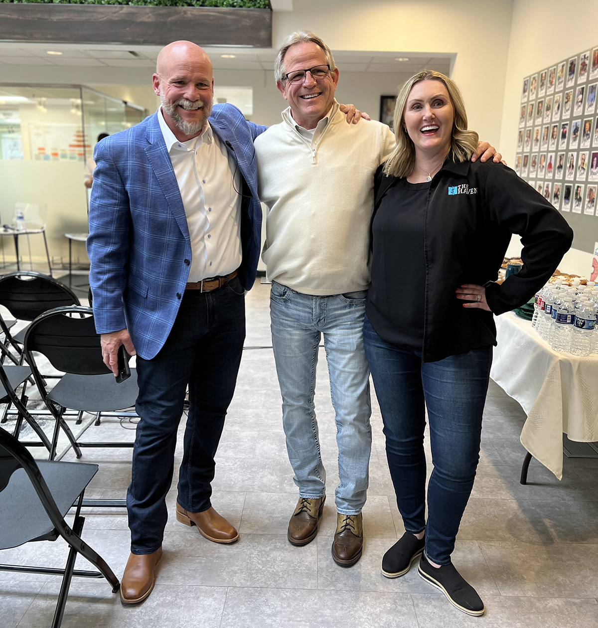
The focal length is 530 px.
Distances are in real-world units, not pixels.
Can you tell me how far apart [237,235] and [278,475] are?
1.27 m

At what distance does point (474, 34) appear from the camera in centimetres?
538

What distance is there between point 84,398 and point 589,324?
2.13 metres

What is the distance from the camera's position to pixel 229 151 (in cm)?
185

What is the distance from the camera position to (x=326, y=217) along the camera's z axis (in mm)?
1771

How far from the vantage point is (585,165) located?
3.55 metres

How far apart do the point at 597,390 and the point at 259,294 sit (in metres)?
5.01

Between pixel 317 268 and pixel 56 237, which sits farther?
pixel 56 237

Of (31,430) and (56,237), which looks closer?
(31,430)

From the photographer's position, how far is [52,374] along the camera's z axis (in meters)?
3.93

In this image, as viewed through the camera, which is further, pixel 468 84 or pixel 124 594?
pixel 468 84

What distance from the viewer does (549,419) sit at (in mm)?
2150

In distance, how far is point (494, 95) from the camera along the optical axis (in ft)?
17.8

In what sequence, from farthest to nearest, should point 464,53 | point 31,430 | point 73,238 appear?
point 73,238
point 464,53
point 31,430

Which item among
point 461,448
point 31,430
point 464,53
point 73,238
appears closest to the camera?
point 461,448

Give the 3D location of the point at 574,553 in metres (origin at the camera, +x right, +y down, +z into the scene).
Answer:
(1.06, 0.92, 2.03)

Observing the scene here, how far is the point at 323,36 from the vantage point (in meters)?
5.45

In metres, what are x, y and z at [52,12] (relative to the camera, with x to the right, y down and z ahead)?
(-2.54, -3.11, 5.41)

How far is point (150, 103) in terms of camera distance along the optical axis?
9.03m

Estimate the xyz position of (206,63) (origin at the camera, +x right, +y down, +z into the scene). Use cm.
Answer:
(-30, -80, 168)

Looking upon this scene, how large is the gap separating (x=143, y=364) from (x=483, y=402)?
1.11 metres

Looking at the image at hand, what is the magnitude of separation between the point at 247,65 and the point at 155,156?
235 inches

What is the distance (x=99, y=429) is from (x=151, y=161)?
1932 mm
